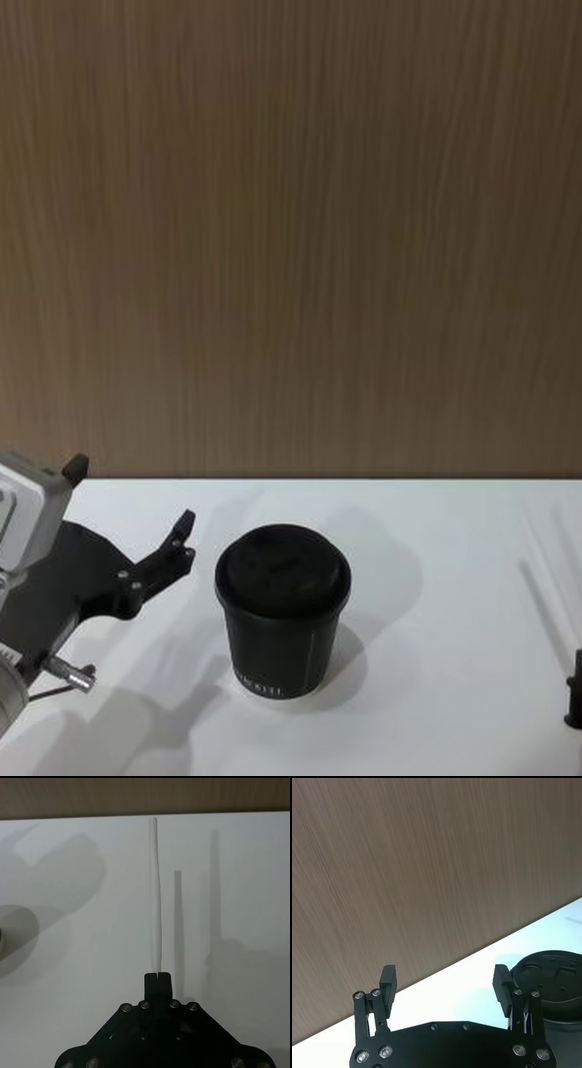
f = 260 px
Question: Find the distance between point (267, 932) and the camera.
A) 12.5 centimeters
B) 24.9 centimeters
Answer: B

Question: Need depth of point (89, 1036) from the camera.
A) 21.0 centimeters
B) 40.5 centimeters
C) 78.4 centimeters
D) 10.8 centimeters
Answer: A

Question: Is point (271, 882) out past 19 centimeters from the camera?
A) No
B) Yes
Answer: B

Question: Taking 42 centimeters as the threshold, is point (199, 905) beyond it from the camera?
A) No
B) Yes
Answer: A

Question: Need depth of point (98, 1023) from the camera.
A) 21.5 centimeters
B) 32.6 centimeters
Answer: A

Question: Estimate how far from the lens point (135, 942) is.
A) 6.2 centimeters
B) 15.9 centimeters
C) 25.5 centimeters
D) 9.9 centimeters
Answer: C

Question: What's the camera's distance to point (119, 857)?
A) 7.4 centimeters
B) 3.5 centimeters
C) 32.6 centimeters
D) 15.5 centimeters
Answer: C

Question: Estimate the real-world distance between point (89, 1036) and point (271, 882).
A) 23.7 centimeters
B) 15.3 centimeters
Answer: A

